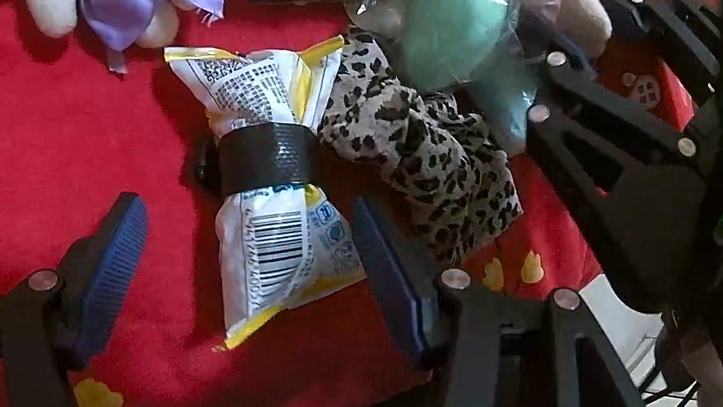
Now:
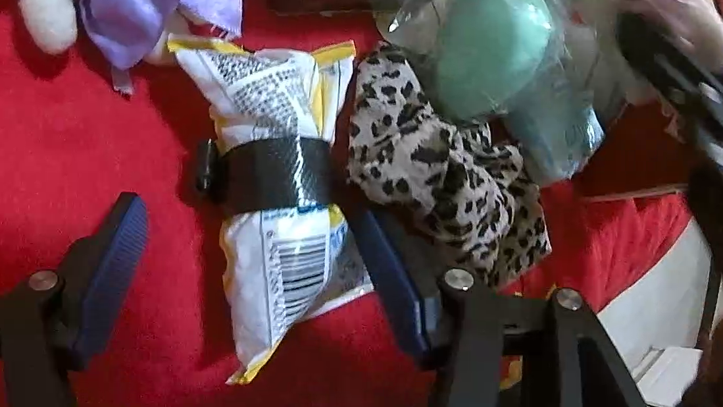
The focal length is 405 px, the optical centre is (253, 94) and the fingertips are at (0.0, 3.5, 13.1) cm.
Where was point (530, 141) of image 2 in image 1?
[496, 110]
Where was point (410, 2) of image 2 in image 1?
out of view
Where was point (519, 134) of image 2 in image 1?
[484, 103]
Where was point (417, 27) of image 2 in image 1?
[383, 10]
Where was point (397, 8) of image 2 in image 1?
out of view
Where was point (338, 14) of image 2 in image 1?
[311, 3]
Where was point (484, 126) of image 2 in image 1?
[450, 98]
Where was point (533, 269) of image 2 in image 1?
[507, 230]
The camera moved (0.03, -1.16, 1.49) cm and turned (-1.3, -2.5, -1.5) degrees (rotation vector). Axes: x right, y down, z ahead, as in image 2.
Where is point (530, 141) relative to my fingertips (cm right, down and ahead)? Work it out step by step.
Match in image 1: (496, 110)
Lens distortion: too large to triangulate
Depth ≈ 13.6 cm
Right of the camera ≈ 11.3 cm
Down from the camera ≈ 1.9 cm
Offset = (right, down, depth) - fingertips = (11.3, 1.9, 13.6) - (0.0, 3.5, 13.1) = (11.3, -1.6, 0.5) cm
Between the fingers? no
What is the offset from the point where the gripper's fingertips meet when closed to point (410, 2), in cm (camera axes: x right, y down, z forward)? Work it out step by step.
Match in image 1: out of view, so can't triangulate
Depth ≈ 14.4 cm
Right of the camera ≈ 6.0 cm
Down from the camera ≈ -3.5 cm
Offset = (right, down, depth) - fingertips = (6.0, -3.5, 14.4) - (0.0, 3.5, 13.1) = (6.0, -7.0, 1.3) cm
Between the fingers? no
